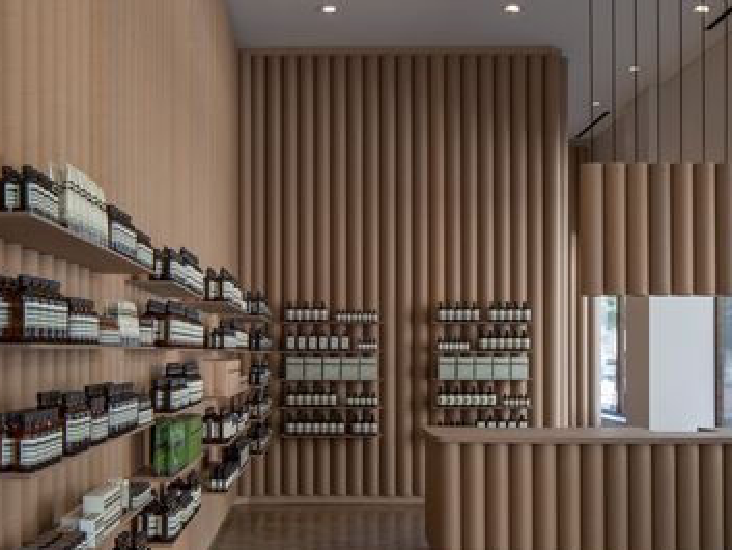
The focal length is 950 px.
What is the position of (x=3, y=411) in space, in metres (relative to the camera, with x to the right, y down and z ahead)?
(-1.09, 0.41, 2.76)

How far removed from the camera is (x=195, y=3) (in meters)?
6.88

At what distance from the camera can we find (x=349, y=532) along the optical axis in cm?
816

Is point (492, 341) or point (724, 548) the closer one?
point (724, 548)

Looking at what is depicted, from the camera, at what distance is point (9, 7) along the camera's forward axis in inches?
117

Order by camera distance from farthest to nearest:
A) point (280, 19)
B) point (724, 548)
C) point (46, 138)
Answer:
point (280, 19)
point (724, 548)
point (46, 138)

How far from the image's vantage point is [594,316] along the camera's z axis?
10973mm

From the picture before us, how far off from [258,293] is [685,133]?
5.03 m

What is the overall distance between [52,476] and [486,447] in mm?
4109

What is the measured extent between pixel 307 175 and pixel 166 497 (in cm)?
573

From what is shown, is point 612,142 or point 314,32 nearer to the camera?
point 314,32

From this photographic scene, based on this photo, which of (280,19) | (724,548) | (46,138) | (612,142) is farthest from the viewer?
(612,142)

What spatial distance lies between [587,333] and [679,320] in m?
1.39

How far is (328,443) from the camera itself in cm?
974

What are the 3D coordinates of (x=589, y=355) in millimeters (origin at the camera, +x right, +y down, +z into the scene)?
(2555, 942, 10947)

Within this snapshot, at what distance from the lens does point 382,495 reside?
31.9 feet

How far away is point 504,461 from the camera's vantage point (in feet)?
22.3

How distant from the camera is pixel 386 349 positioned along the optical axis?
988cm

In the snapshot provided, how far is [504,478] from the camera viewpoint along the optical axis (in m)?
6.79

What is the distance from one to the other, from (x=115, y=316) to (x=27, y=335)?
1.14m

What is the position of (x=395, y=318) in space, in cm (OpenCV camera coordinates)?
(30, 47, 989)

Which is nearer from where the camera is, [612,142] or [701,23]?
[701,23]

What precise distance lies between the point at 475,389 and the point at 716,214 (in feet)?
11.1
